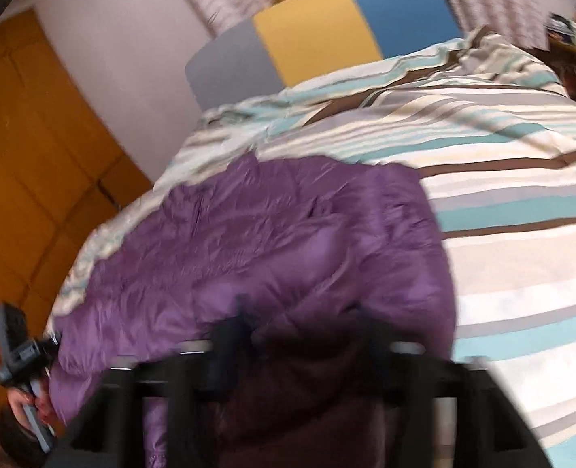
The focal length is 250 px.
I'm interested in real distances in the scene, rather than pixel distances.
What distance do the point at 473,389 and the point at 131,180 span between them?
202.3 centimetres

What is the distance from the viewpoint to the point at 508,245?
0.144 metres

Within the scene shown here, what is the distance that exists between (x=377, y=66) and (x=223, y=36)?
60.4 cm

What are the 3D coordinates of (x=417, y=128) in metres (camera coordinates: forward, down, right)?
(0.285, -0.145, 0.173)

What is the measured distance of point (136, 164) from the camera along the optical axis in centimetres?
160.9

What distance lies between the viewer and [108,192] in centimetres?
139.4

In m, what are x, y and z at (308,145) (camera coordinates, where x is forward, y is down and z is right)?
(0.402, -0.149, 0.033)

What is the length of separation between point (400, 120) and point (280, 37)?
699 millimetres

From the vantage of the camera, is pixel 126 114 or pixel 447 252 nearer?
pixel 447 252

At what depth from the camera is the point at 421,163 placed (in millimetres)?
251

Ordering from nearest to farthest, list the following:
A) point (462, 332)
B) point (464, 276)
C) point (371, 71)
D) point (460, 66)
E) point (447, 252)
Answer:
point (462, 332), point (464, 276), point (447, 252), point (460, 66), point (371, 71)

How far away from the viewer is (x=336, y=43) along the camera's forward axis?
2.220 feet

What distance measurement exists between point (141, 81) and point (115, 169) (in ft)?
2.194

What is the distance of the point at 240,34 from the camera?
723 millimetres

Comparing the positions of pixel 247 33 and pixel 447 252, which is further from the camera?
pixel 247 33

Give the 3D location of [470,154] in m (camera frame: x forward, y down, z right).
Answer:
(0.220, -0.093, 0.207)

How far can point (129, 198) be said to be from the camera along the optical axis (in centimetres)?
155.0

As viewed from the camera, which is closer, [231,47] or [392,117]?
[392,117]

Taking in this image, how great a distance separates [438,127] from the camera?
0.263 meters

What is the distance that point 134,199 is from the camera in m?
1.589

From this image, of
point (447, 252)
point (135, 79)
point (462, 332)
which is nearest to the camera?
point (462, 332)

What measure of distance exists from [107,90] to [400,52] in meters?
1.703

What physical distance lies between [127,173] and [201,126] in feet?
3.468
